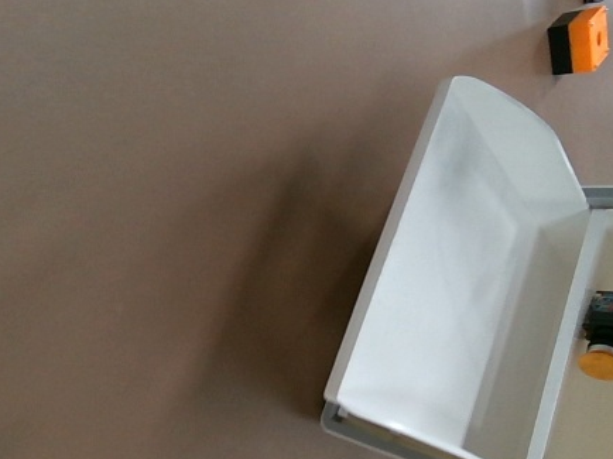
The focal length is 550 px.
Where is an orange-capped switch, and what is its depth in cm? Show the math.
Pixel: (576, 34)
Opposite edges: (576, 10), (580, 72)
Span in pixels = sqrt((580 - 576)**2 + (72 - 10)**2) = 62 px
Real span ~ 9.1 cm
Distance = focal length * real span / span in pixels = 550 * 9.1 / 62 = 80.7 cm
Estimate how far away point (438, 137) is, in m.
0.39
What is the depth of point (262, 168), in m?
0.47
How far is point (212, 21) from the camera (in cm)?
40.9
